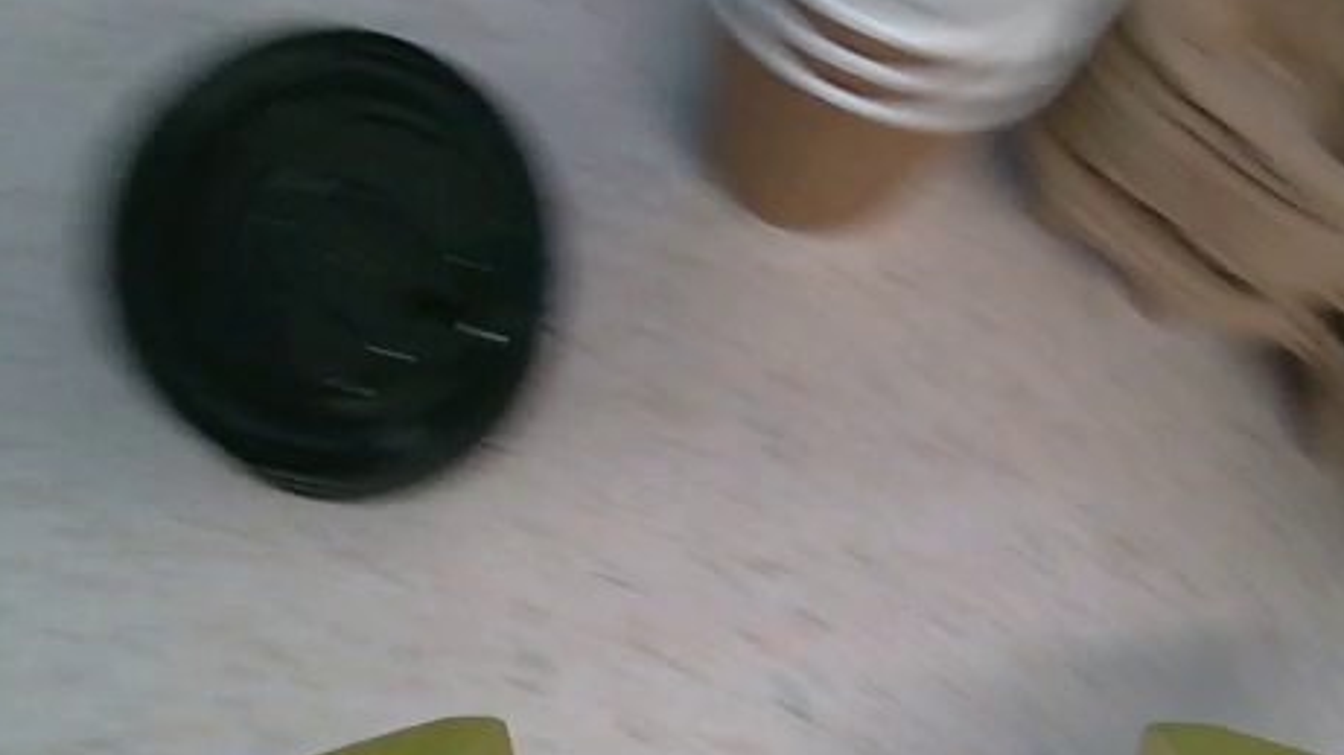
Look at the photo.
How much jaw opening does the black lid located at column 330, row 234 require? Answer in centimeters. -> 9.2 centimeters wide.
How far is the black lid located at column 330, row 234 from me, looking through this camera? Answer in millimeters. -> 249 millimeters, roughly.
